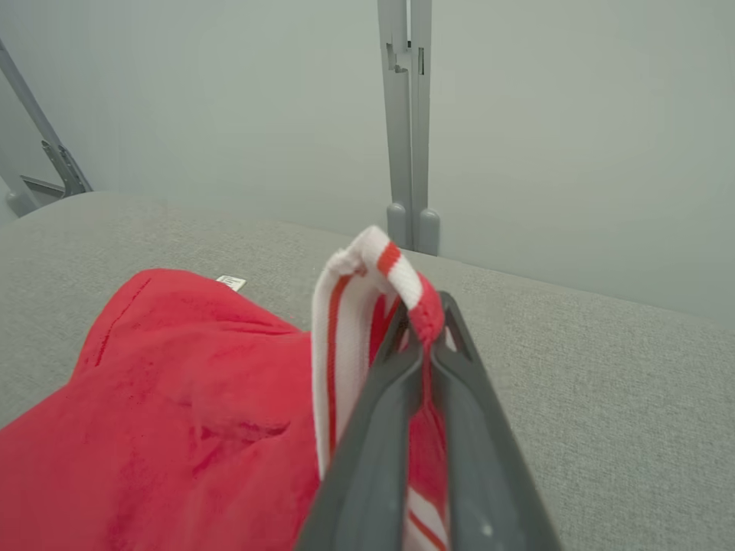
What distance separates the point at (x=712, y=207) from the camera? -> 453 mm or so.
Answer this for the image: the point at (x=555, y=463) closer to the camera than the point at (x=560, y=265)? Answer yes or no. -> yes
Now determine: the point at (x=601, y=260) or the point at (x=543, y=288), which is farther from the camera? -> The point at (x=601, y=260) is further away.
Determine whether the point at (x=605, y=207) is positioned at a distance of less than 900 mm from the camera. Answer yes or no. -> yes
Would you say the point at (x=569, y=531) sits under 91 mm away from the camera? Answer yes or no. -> no
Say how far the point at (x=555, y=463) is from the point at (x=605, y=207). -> roughly 441 mm
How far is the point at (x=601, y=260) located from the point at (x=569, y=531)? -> 498 mm
